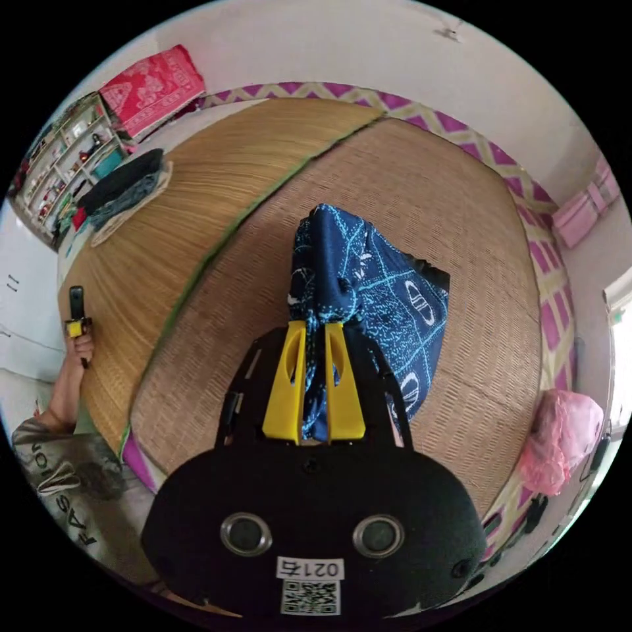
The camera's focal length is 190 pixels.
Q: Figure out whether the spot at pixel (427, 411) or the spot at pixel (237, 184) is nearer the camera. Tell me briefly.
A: Pretty sure it's the spot at pixel (427, 411).
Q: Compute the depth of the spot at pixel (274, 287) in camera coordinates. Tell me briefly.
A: Maybe 360 mm.
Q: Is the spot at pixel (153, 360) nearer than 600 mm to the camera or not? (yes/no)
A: Yes.
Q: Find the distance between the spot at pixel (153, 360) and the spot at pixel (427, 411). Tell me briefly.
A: They're about 571 mm apart.
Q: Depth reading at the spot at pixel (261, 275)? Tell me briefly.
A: Roughly 367 mm from the viewpoint.
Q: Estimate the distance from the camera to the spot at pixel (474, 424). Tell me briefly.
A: About 280 mm from the camera.
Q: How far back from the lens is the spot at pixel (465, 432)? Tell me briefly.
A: The depth is 276 mm.
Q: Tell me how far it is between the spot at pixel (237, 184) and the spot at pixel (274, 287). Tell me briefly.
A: Looks like 398 mm.
